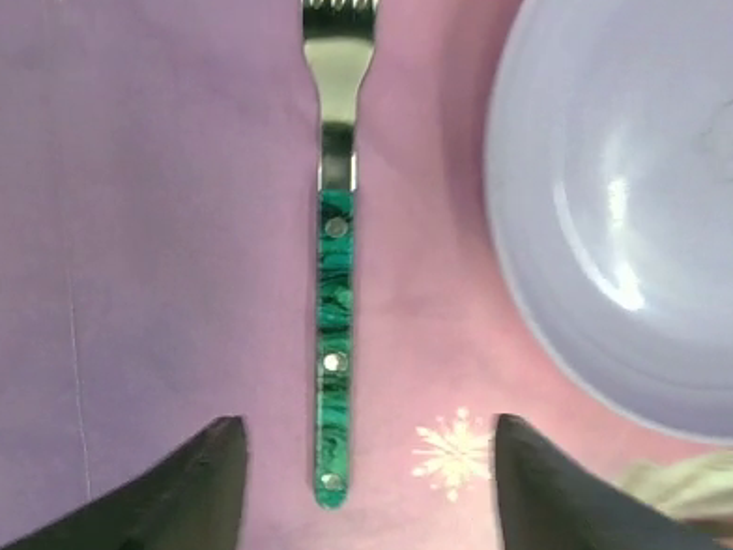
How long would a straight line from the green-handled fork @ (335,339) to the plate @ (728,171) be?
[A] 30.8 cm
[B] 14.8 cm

B

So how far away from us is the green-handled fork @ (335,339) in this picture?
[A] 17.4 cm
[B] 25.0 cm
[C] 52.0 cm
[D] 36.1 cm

B

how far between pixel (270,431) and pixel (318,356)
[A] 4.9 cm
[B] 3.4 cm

B

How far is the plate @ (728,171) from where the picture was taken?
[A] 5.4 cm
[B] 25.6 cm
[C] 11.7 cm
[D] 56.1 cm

B

